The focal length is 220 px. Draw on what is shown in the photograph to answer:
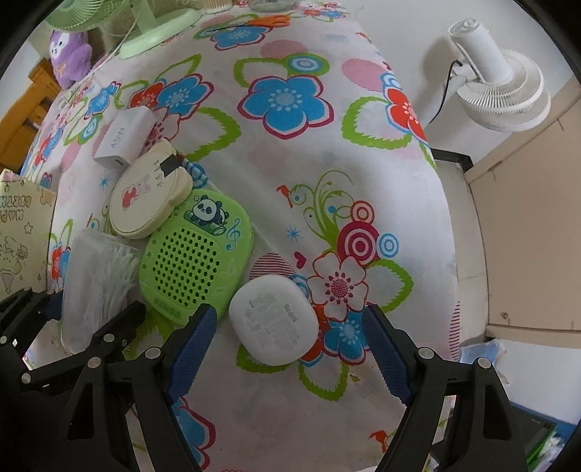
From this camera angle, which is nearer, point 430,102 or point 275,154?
point 275,154

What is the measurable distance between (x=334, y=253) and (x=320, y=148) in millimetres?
79

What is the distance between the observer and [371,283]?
137 millimetres

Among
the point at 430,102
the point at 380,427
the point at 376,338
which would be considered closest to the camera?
the point at 376,338

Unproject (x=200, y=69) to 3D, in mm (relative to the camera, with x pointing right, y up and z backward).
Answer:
(-100, 201, -177)

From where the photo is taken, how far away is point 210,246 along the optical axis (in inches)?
5.32

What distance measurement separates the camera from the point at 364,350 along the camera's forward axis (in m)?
0.129

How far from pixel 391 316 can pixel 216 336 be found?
0.381 ft

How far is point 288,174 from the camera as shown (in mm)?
150

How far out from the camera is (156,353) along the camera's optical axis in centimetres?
6.9

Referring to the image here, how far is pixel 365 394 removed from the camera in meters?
0.124

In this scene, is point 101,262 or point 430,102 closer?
point 101,262

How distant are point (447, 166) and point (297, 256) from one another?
1259 mm

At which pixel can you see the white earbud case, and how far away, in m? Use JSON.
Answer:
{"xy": [274, 319], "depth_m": 0.116}

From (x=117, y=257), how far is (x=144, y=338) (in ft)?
0.207

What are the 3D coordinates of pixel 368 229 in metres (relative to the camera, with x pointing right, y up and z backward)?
(0.053, 0.013, -0.143)

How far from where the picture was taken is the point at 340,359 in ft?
0.423

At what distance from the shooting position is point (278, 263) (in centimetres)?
14.0
